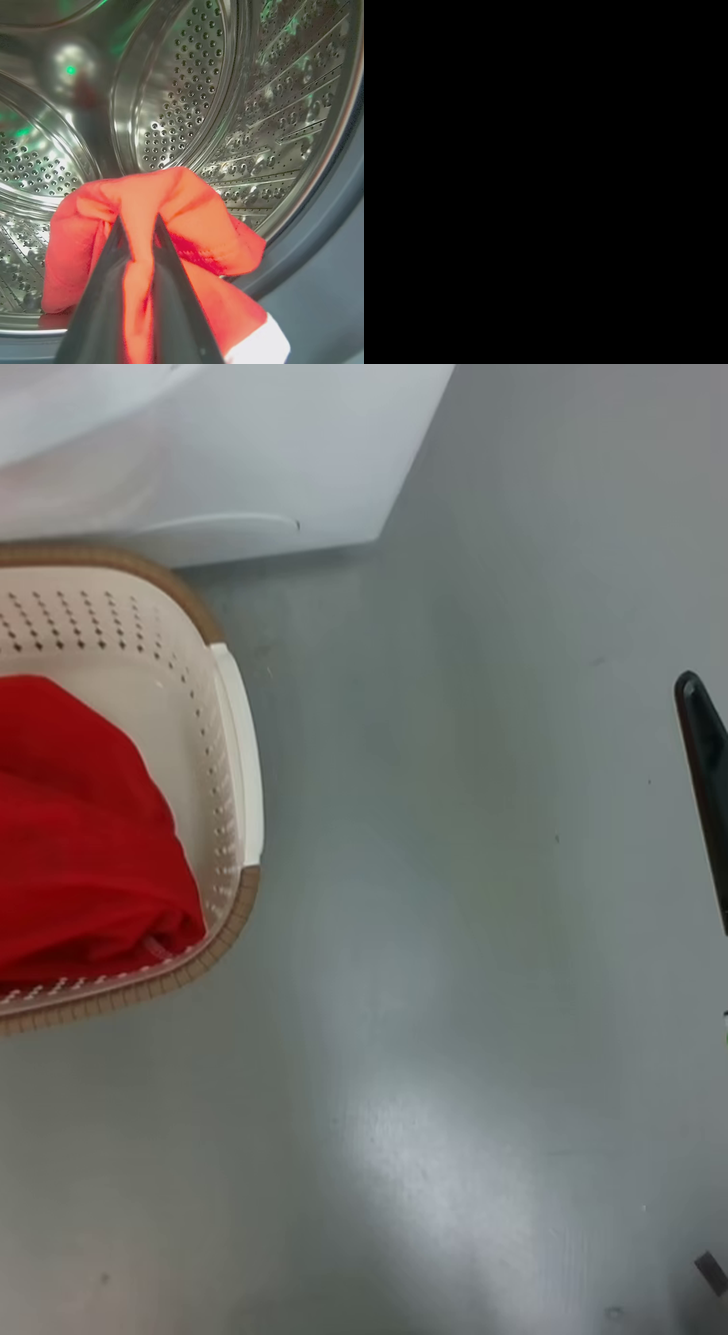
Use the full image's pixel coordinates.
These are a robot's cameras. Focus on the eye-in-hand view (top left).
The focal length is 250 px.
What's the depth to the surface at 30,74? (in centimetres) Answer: 30.5 cm
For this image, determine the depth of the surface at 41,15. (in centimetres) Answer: 27.1 cm
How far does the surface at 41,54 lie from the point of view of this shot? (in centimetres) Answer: 29.9 cm
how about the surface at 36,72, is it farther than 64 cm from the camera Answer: nope
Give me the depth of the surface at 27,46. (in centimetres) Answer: 28.9 cm
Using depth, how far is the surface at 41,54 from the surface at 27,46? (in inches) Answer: 0.7 in
